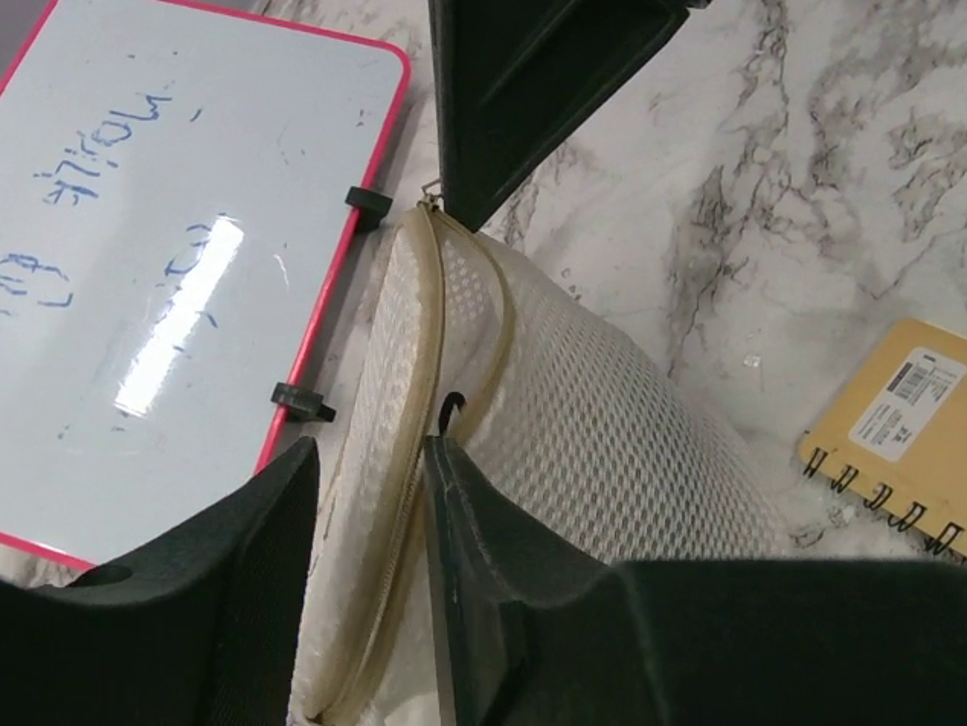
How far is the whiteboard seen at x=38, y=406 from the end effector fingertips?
34.6 centimetres.
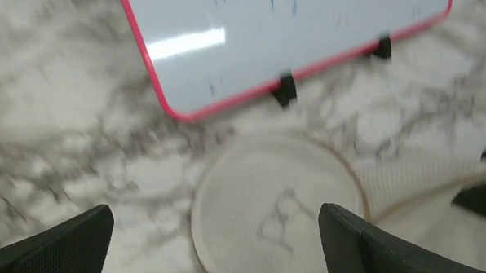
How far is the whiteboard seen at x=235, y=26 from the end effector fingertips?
24.4 centimetres.
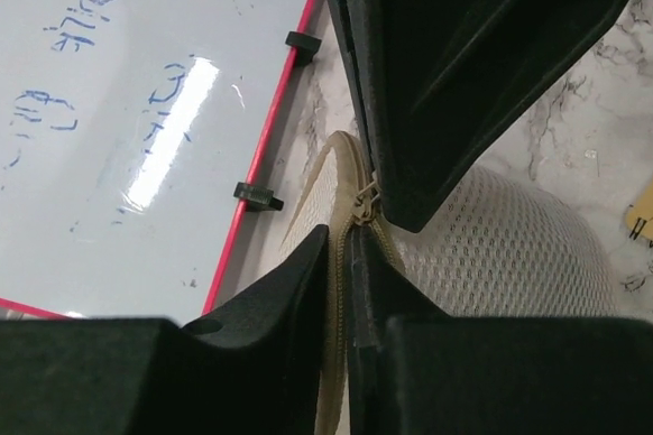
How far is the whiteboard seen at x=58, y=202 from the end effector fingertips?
34.7 centimetres.
